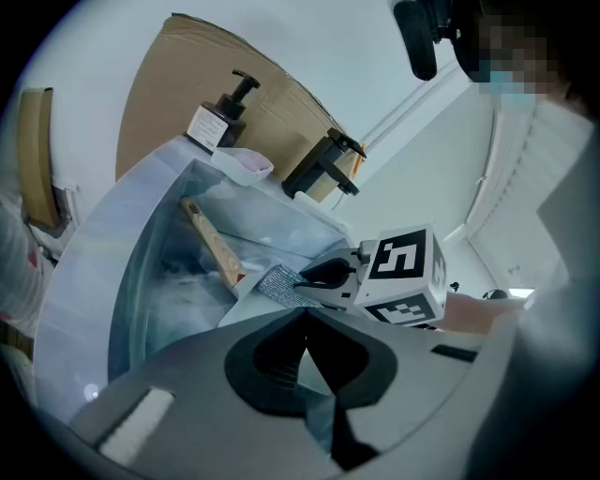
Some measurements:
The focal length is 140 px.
Tell me how far into the scene the spot at pixel (296, 151) sits, measured from the camera. -> About 328 mm from the camera.
What's the range from the camera to the spot at pixel (344, 305)? -> The spot at pixel (344, 305) sits about 155 mm away.
Judging from the image, how far is the spot at pixel (288, 313) from the spot at pixel (318, 171)? -> About 277 mm.
